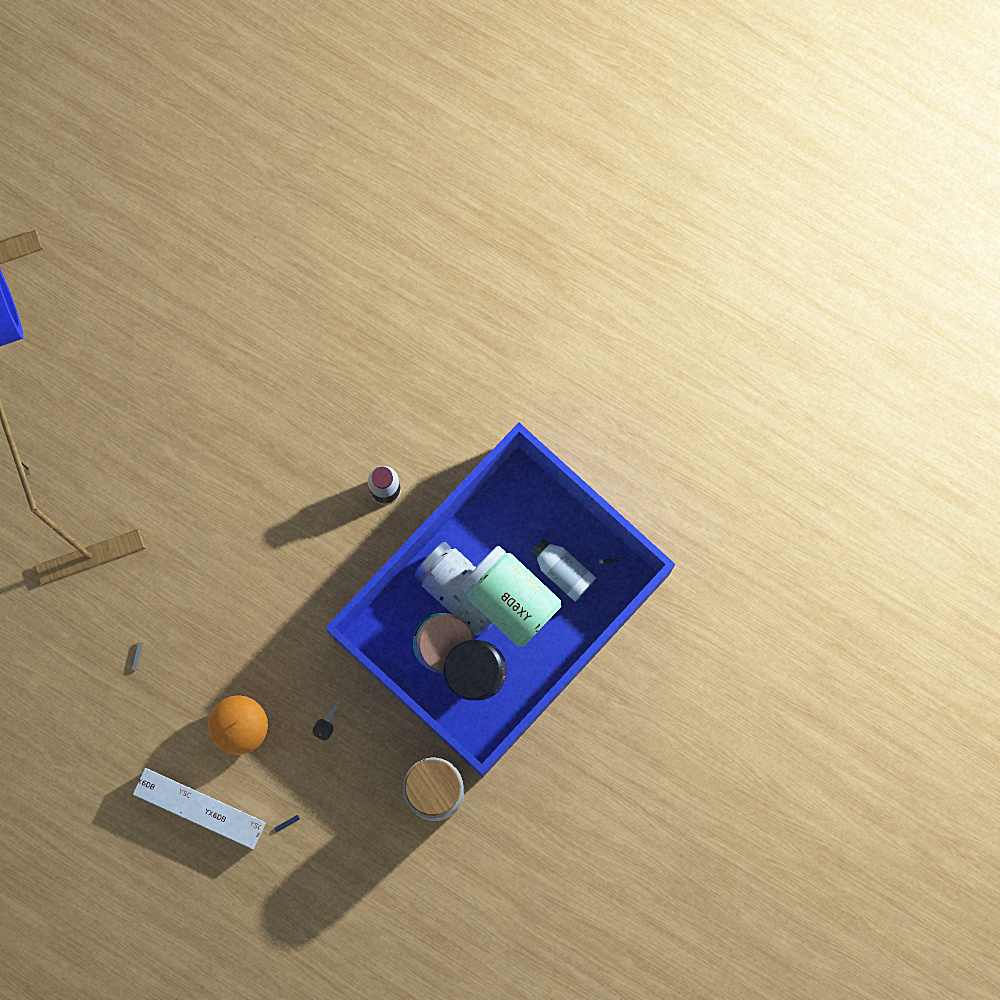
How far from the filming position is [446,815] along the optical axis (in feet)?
11.013

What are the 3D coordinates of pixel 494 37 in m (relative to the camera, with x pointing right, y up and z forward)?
(-0.008, 0.698, 3.663)

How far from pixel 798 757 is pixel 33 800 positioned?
3.606 ft

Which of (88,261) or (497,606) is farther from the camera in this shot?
(88,261)

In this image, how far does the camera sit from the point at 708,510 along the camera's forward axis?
3548 millimetres

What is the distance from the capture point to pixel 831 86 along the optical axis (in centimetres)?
365.3

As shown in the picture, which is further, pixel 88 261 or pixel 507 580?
pixel 88 261

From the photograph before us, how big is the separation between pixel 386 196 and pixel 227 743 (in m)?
0.849

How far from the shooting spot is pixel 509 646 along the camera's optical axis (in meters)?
3.512

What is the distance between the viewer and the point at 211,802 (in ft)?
11.285

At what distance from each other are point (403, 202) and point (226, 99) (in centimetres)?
31.1

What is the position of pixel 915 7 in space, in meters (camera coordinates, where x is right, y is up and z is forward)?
(0.629, 0.745, 3.673)

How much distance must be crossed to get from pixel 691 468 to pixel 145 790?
0.915 metres

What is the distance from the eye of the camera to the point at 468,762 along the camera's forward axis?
340.9cm

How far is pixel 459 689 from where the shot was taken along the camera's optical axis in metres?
3.395

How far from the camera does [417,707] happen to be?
338.0cm
